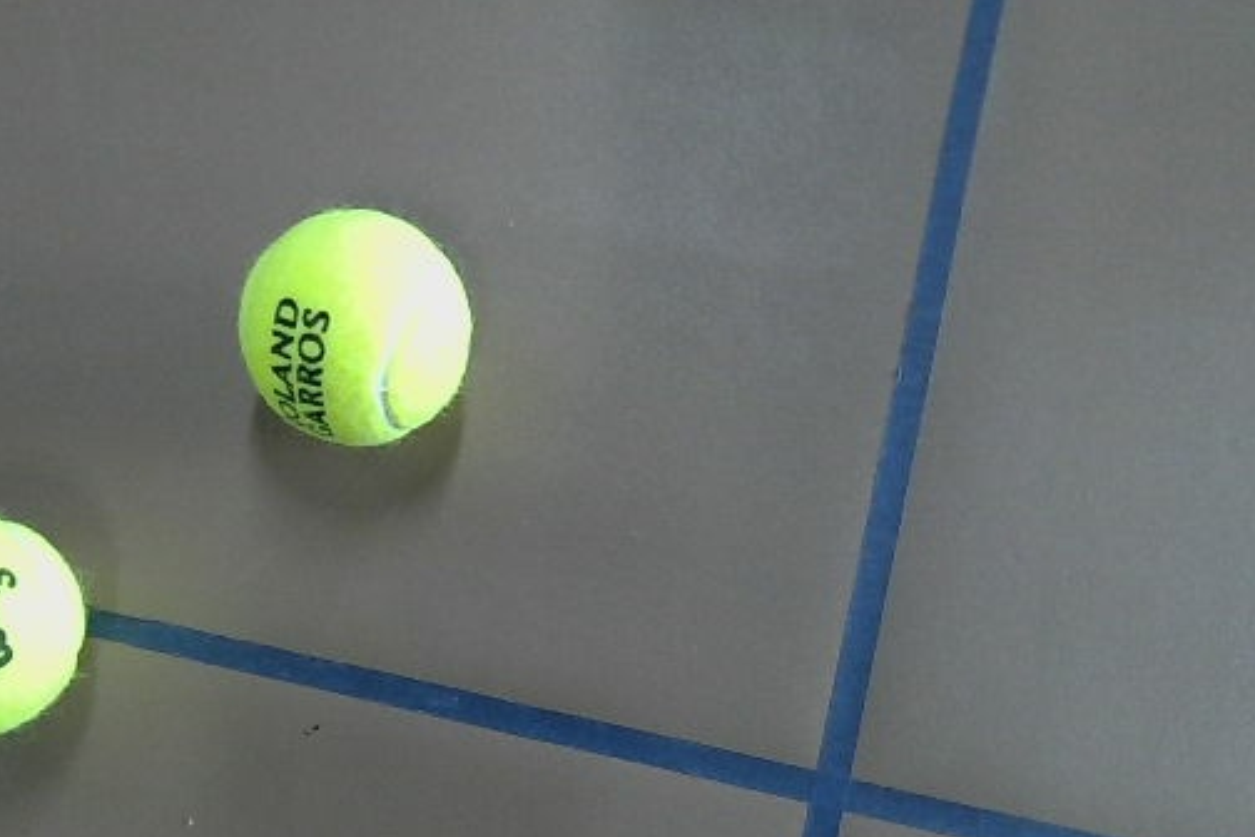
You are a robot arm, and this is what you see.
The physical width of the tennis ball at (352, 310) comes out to 6.5 centimetres.
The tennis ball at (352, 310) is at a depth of 30.9 centimetres.
